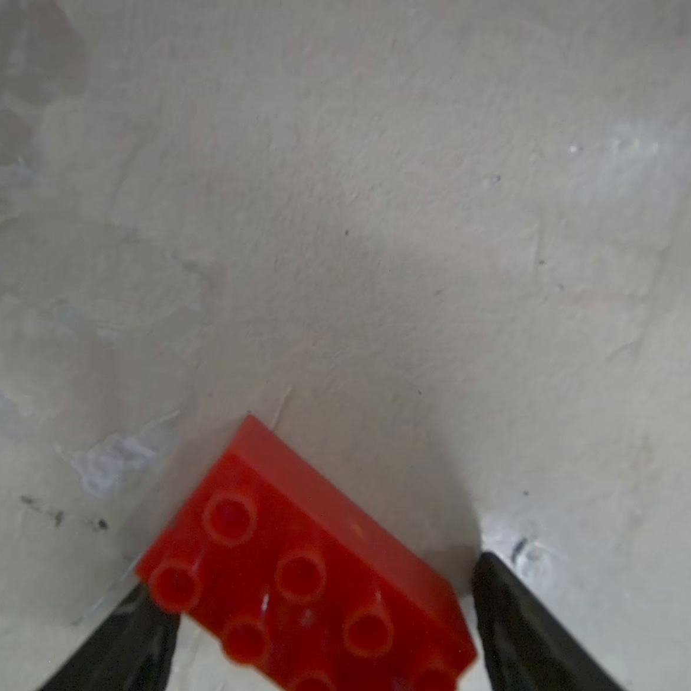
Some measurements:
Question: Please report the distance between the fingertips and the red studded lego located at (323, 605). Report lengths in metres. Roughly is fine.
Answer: Something like 0.02 metres.

